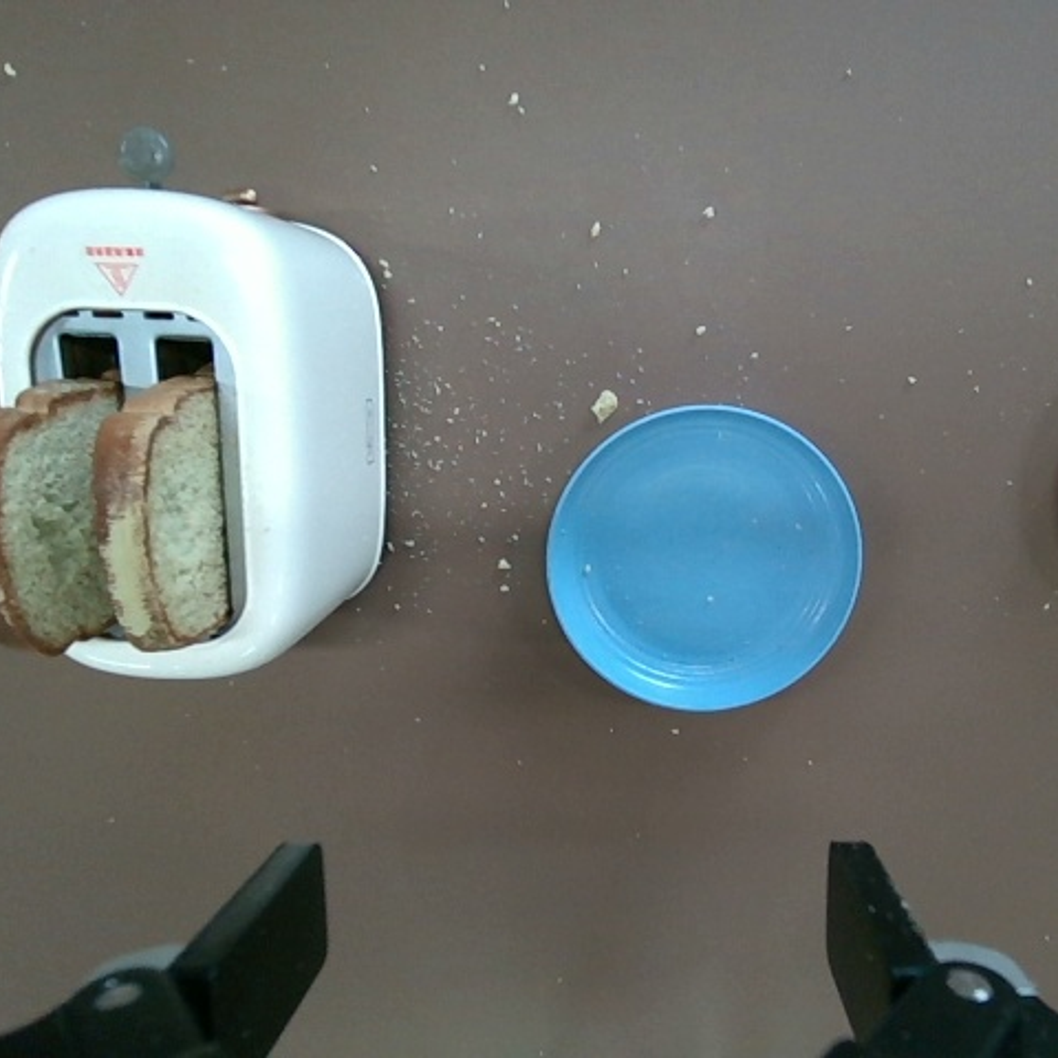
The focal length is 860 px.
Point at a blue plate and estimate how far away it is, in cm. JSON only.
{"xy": [706, 530], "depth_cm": 55.1}
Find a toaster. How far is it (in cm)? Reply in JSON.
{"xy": [144, 285], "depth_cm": 36.1}
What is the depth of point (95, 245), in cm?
35.6
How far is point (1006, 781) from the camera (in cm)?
60.3
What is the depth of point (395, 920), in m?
0.618
